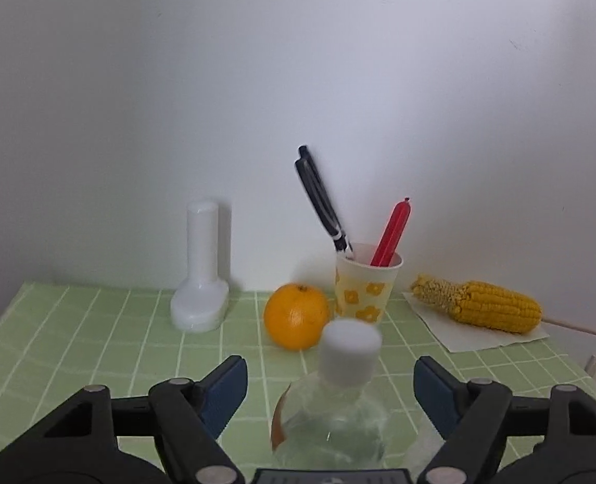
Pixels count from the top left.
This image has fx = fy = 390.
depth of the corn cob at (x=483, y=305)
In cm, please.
40.3 cm
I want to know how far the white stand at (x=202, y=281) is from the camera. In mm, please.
385 mm
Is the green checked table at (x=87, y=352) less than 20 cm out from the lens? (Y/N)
N
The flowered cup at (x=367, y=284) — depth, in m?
0.368 m
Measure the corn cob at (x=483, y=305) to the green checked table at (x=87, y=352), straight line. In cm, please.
41.2 cm
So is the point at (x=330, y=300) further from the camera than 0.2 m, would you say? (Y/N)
Y
